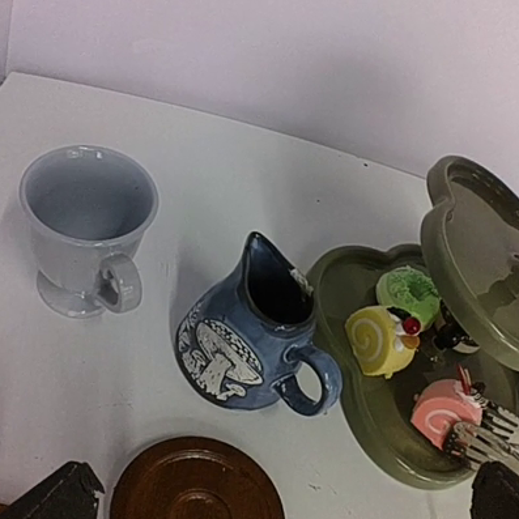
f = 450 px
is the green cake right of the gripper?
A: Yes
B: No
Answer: A: Yes
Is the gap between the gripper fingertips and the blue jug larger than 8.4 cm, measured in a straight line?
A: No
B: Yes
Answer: B: Yes
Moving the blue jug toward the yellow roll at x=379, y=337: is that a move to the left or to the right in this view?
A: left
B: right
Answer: B: right
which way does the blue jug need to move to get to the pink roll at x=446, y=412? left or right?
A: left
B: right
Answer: B: right
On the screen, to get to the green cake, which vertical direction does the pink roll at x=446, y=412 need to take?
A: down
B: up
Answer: B: up
